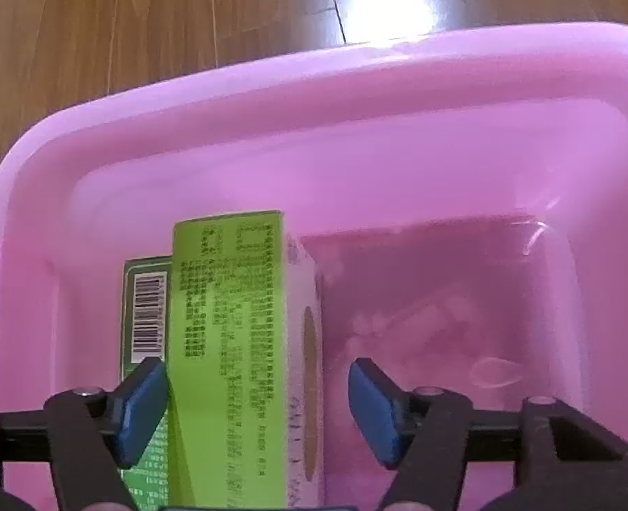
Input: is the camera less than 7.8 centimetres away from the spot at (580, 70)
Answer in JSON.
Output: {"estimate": false}
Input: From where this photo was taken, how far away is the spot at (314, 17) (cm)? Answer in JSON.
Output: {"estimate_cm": 52.1}
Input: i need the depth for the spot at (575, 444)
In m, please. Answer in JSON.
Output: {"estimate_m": 0.073}
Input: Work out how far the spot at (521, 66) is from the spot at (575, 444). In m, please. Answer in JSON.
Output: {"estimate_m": 0.099}
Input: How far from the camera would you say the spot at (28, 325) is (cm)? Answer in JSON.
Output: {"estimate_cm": 14.8}
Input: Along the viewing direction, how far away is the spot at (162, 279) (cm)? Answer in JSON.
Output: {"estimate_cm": 18.7}
